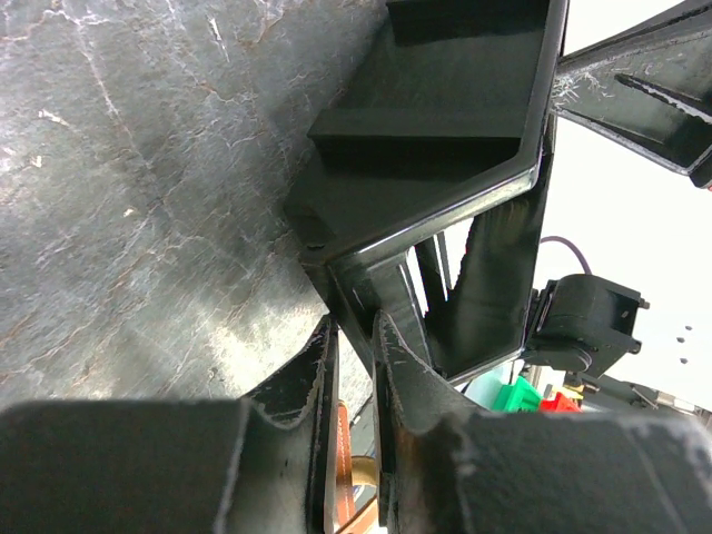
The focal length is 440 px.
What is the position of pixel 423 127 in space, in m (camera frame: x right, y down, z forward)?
(0.020, -0.046, 0.143)

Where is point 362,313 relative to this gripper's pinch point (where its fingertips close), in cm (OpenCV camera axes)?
(0.2, -0.5, -1.0)

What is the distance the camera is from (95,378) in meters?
0.129

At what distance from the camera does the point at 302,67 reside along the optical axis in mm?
171

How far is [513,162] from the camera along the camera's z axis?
12.1 centimetres

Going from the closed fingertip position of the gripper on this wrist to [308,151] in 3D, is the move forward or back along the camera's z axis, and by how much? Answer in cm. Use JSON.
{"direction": "forward", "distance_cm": 3.8}

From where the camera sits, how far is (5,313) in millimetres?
104

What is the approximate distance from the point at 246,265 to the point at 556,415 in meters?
0.152

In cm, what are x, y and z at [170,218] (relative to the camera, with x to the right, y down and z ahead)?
(-6.1, -1.6, 13.7)

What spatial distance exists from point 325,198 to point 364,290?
1.40 inches

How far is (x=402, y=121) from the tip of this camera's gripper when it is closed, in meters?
0.072

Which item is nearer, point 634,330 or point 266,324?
point 266,324

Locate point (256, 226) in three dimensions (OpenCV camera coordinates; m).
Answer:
(-0.042, -0.016, 0.171)

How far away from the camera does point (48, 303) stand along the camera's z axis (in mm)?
112

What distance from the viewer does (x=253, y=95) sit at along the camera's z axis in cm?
15.3

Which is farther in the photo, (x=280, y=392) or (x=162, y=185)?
(x=162, y=185)

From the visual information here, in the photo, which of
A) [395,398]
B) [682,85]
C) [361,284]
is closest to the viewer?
[395,398]

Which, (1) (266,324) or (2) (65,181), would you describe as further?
(1) (266,324)

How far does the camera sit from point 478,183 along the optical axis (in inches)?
4.74

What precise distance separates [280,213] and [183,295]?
0.054 metres

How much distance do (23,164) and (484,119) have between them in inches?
4.87

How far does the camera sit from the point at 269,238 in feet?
0.592

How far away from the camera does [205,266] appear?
15.4cm

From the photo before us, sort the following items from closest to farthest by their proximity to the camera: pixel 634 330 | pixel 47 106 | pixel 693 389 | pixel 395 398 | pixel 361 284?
1. pixel 395 398
2. pixel 47 106
3. pixel 361 284
4. pixel 693 389
5. pixel 634 330

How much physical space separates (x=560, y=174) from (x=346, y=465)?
24.29 inches

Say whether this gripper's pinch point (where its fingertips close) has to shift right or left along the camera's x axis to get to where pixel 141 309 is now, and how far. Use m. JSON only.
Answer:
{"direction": "left", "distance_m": 0.068}
